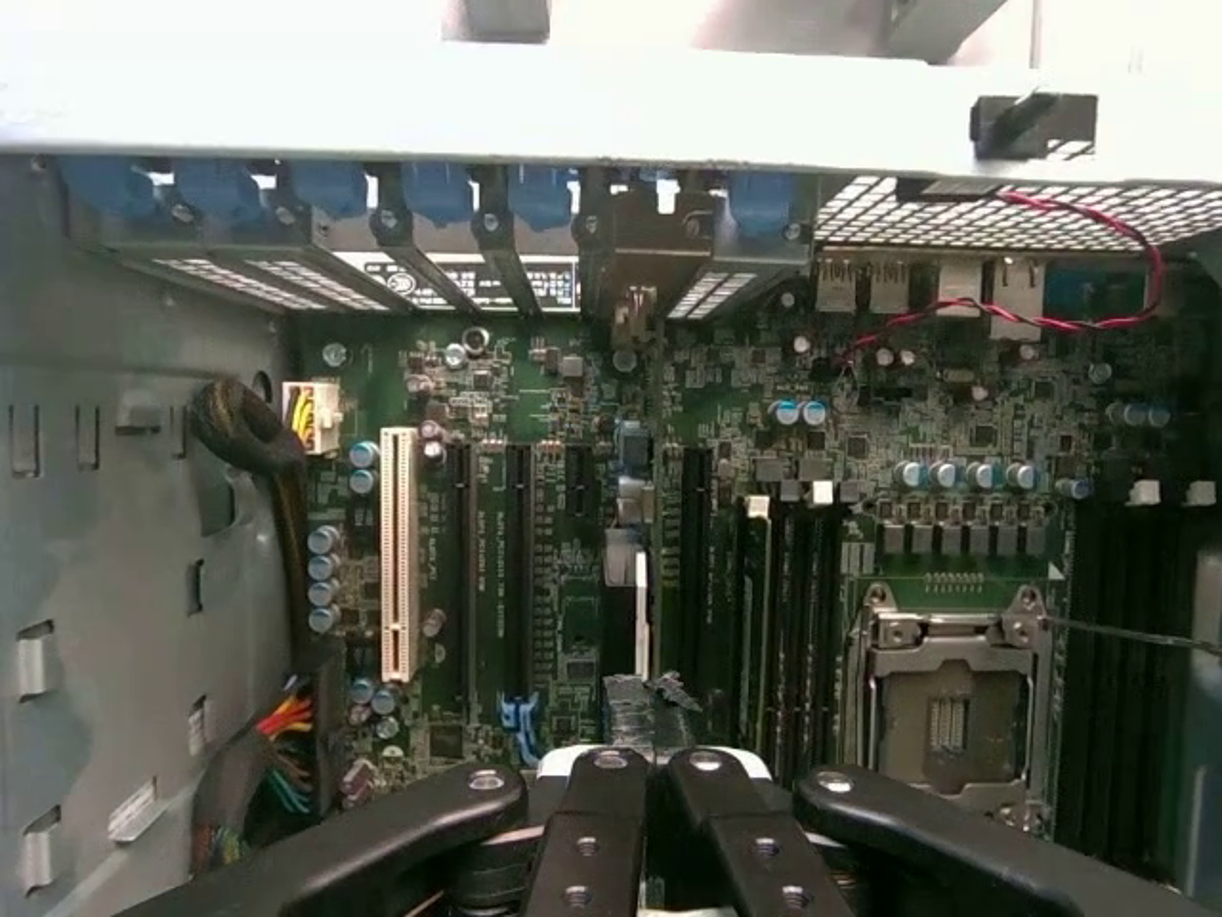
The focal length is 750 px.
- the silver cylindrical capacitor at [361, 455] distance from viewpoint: 0.254 meters
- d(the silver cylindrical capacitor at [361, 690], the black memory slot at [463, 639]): 0.041 meters
